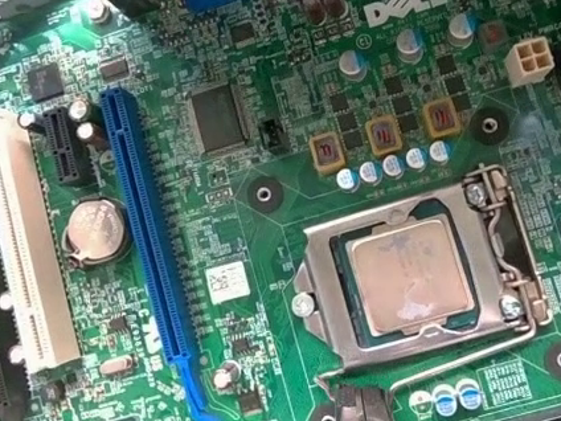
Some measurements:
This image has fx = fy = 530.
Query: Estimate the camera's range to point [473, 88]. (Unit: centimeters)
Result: 15.9
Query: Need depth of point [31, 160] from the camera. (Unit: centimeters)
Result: 18.5
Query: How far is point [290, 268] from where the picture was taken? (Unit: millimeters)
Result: 169
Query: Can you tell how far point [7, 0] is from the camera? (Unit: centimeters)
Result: 17.9
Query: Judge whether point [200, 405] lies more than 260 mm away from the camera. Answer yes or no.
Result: no
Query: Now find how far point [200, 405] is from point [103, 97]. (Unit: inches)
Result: 4.0
